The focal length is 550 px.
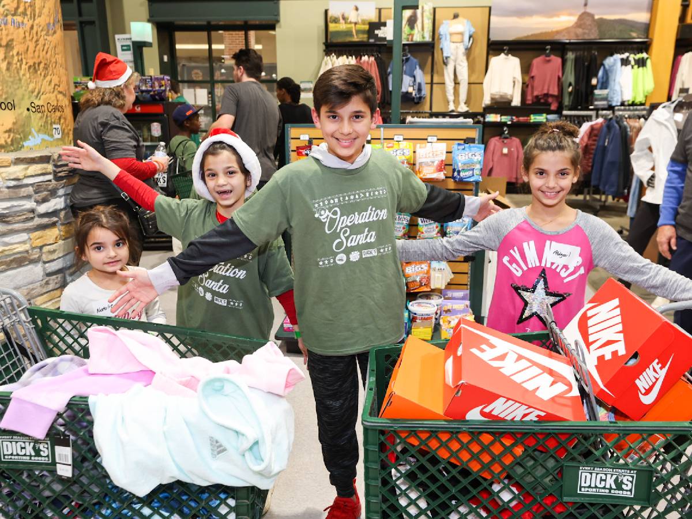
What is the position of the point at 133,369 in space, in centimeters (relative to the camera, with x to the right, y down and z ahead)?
(-44, 23, 113)

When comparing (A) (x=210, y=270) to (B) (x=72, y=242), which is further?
(B) (x=72, y=242)

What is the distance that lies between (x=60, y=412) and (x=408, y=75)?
9186mm

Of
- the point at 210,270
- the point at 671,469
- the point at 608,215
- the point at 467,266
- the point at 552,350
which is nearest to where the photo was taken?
the point at 671,469

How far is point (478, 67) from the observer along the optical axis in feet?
32.2

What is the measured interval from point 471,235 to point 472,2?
913 centimetres

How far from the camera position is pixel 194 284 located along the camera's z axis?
6.33 ft

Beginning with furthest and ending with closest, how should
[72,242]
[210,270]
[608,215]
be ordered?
1. [608,215]
2. [72,242]
3. [210,270]

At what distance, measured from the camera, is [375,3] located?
9.59m

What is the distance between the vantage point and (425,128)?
324 cm

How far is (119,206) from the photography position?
10.1ft

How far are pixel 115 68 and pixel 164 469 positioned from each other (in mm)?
2825

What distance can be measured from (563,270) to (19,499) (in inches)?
60.5

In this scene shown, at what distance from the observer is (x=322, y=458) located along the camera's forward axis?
7.85 ft

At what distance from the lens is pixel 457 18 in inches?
374

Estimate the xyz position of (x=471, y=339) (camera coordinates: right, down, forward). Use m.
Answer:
(0.25, 0.16, 1.08)

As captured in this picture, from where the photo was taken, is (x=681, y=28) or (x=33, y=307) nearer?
(x=33, y=307)

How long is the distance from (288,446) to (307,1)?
33.4 ft

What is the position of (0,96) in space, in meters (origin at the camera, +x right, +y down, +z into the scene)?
(-1.40, -0.66, 2.22)

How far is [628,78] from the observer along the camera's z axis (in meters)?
8.88

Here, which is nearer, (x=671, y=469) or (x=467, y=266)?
(x=671, y=469)

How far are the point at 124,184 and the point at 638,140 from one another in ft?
13.4

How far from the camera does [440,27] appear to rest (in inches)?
371
